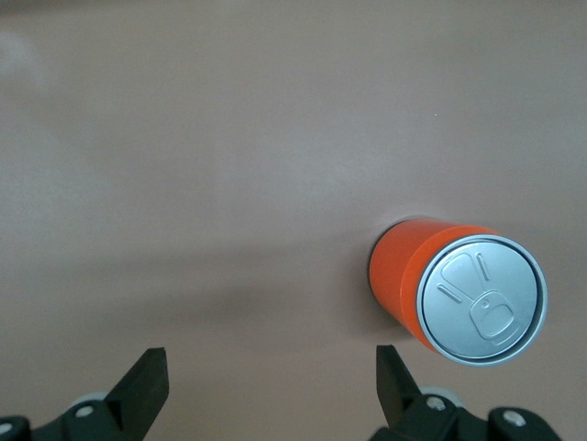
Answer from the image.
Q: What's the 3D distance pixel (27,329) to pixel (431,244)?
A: ~0.679 m
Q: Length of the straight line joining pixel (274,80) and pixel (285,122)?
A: ~0.072 m
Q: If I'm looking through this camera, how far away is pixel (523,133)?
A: ~0.617 m
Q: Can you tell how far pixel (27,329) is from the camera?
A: ~0.612 m
